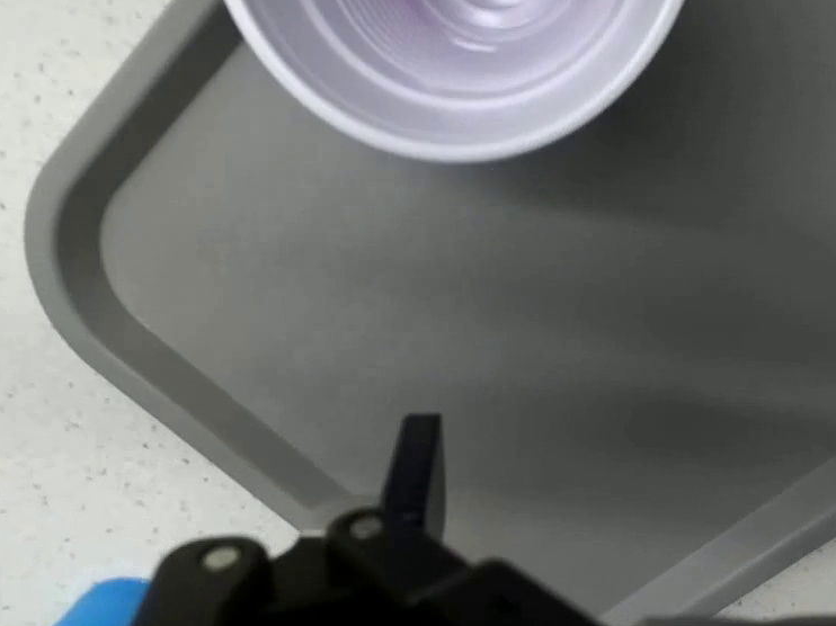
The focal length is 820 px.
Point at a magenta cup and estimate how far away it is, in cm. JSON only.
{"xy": [405, 73], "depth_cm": 19.9}
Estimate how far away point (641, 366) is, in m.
0.316
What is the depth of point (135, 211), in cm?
30.1
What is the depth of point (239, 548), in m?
0.109
